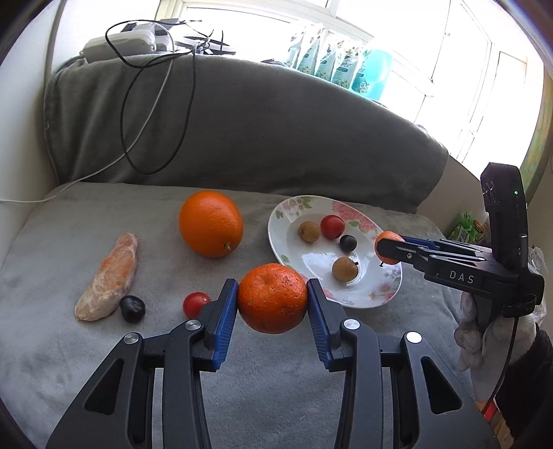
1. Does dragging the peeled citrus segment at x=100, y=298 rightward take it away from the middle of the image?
No
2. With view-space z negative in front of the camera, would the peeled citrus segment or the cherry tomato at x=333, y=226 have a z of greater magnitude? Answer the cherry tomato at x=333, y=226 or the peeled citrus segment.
The cherry tomato
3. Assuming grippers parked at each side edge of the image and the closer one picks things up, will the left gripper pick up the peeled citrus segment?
Yes
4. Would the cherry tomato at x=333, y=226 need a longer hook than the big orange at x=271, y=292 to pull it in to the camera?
Yes
